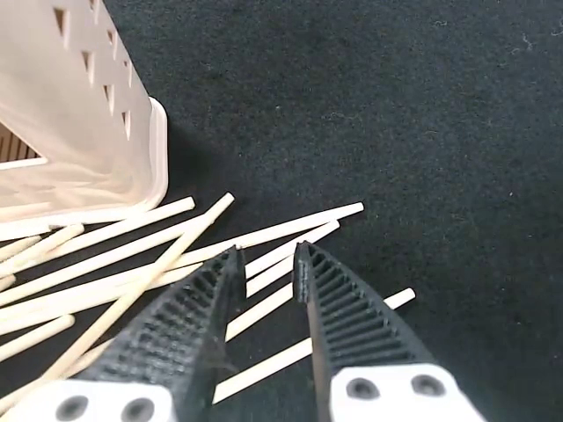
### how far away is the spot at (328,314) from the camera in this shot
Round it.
10 centimetres

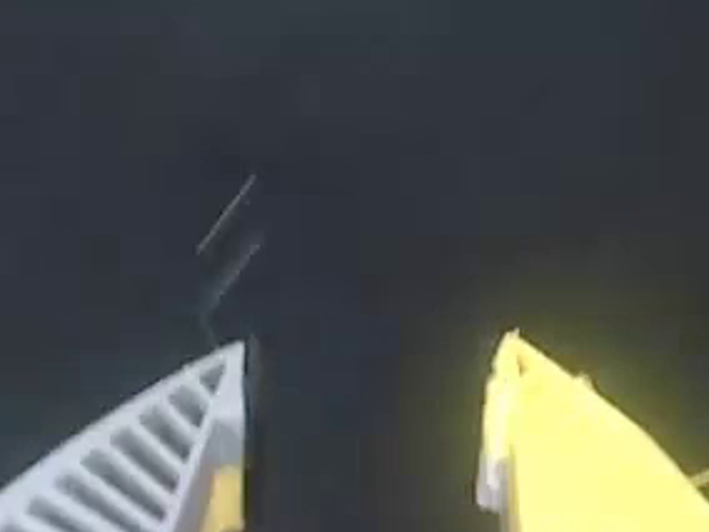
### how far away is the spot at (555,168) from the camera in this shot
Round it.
37 centimetres

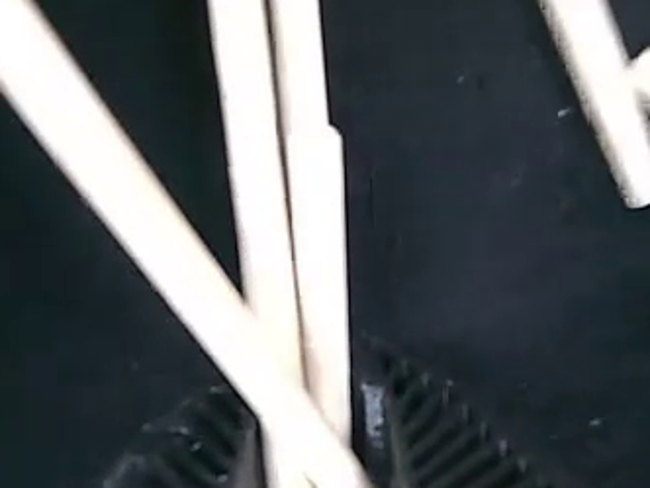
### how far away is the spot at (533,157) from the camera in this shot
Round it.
13 centimetres

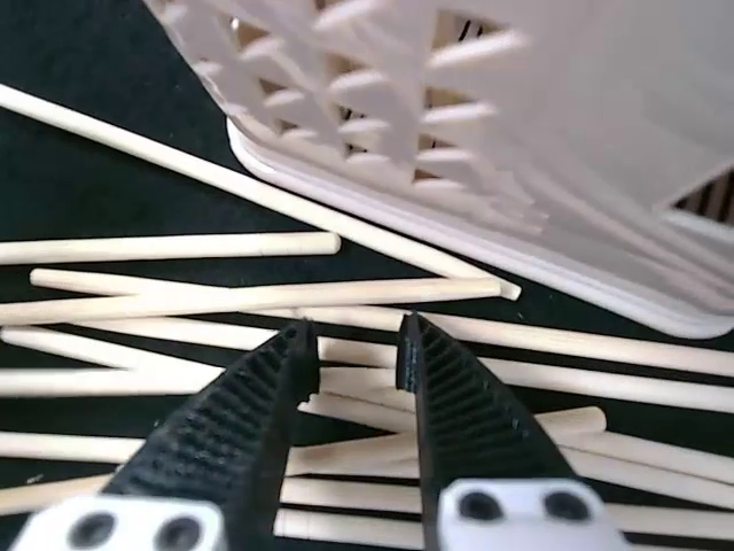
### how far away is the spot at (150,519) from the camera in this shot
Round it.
7 centimetres

